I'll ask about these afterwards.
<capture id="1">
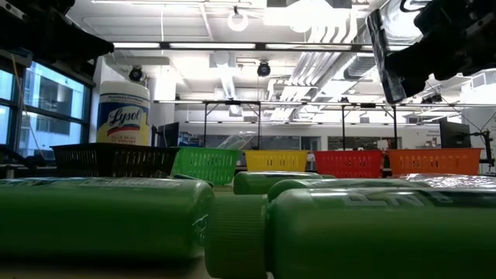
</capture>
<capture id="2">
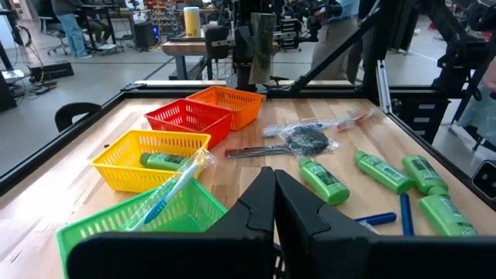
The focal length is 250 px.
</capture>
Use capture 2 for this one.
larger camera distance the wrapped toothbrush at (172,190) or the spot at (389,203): the spot at (389,203)
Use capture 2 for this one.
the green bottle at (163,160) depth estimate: 42 cm
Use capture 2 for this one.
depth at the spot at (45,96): 333 cm
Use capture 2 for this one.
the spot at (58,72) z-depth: 390 cm
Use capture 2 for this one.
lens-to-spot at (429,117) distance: 77 cm
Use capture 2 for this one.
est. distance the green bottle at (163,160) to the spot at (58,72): 464 cm
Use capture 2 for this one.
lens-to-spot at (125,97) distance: 77 cm
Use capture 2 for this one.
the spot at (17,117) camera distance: 275 cm
